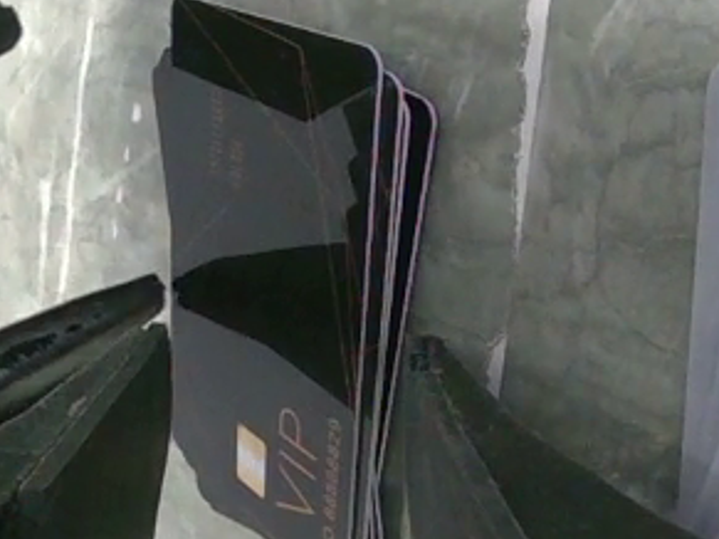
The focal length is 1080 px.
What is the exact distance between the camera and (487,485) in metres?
0.090

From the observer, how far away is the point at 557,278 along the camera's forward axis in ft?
0.433

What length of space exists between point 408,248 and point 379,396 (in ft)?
0.077

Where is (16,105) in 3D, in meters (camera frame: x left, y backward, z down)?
(0.084, -0.259, -0.040)

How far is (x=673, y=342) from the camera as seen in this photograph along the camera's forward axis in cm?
12.1

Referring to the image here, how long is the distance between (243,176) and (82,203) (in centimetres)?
8.0

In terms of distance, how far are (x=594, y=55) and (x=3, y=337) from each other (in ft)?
0.314

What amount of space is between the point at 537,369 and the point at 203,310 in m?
0.071

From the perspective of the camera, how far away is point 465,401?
114mm

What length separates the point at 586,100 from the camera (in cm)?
12.3

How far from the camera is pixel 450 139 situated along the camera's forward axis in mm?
142

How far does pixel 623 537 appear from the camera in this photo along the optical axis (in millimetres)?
78

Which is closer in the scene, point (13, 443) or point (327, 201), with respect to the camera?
point (13, 443)

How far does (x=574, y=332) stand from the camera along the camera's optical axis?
0.132 metres

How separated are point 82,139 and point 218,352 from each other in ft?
0.237

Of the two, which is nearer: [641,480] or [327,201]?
[641,480]

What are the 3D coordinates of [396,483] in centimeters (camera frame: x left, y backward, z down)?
(-0.5, -16.4, 3.2)

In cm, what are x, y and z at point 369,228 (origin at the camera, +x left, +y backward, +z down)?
(-0.1, -15.0, -0.6)

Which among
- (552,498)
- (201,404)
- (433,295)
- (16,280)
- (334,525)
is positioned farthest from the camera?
(16,280)

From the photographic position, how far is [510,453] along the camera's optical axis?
0.321ft

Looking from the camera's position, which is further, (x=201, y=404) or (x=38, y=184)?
(x=38, y=184)

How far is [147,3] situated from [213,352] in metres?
0.067

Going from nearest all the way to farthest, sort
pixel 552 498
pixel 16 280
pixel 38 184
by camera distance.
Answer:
pixel 552 498
pixel 38 184
pixel 16 280
